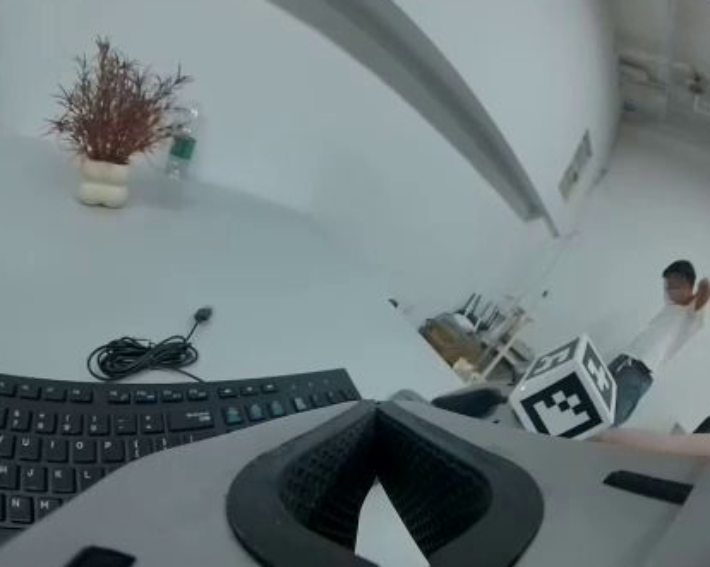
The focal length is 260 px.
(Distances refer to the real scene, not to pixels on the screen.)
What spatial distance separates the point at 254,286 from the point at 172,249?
14.5 cm

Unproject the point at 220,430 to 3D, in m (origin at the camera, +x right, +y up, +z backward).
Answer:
(-0.101, -0.110, -0.168)

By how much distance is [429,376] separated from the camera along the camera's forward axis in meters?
0.393

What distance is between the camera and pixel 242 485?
4.9cm

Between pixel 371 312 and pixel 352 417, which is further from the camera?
pixel 371 312

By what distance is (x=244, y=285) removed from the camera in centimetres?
37.7

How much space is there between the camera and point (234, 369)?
0.245 meters

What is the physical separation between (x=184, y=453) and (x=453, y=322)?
196.4 centimetres

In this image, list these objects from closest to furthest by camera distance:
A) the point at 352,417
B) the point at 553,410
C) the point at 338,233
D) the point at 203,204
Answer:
the point at 352,417 → the point at 553,410 → the point at 203,204 → the point at 338,233

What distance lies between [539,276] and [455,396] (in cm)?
280.5

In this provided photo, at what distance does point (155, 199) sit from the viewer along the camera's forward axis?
46.1 cm

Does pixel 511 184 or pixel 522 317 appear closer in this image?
pixel 511 184

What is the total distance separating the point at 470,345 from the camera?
5.731 ft

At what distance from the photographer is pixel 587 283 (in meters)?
2.011

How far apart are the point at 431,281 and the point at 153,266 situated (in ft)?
5.047

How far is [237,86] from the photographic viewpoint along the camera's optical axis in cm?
59.5

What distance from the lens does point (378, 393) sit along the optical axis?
0.309 m

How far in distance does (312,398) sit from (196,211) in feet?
1.607

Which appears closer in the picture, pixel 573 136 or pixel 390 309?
pixel 390 309

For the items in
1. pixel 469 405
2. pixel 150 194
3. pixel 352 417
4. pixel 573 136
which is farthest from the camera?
pixel 573 136

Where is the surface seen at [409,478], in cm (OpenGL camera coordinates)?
(1.8, -7.0, -7.8)

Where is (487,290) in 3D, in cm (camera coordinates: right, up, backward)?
(119.1, -6.6, -215.5)

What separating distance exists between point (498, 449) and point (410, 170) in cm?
115.1
